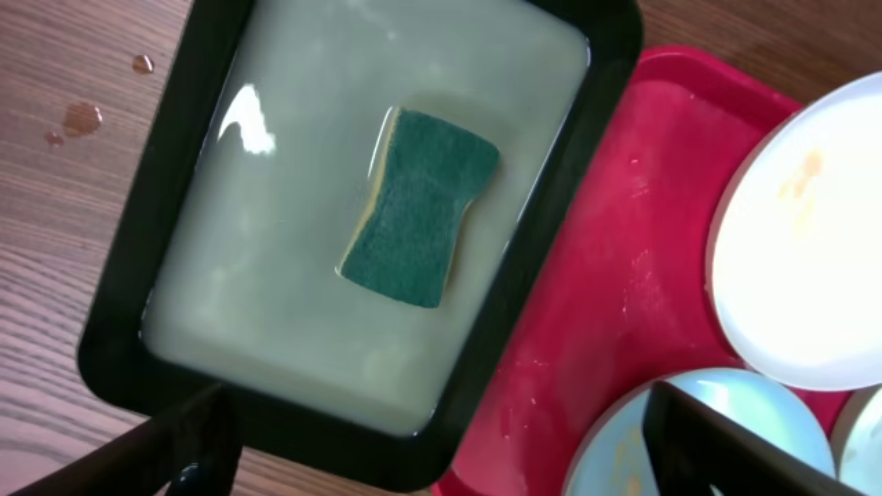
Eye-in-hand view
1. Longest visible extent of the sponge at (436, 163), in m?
That's around 0.090 m.
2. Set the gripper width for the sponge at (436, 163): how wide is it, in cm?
That'd be about 4.6 cm.
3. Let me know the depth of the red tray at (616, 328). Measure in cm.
Estimated at 27.3 cm.
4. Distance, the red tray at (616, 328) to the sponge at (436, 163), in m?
I'd say 0.153 m.
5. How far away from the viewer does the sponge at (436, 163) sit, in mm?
Its depth is about 216 mm.
